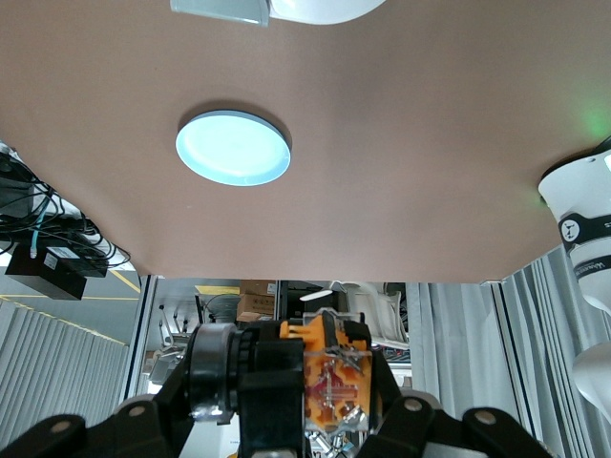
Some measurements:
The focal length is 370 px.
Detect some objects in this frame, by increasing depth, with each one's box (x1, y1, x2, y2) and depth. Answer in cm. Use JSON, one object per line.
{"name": "black box", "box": [0, 169, 33, 218], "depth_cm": 76.3}
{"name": "black box", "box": [6, 244, 87, 301], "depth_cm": 96.5}

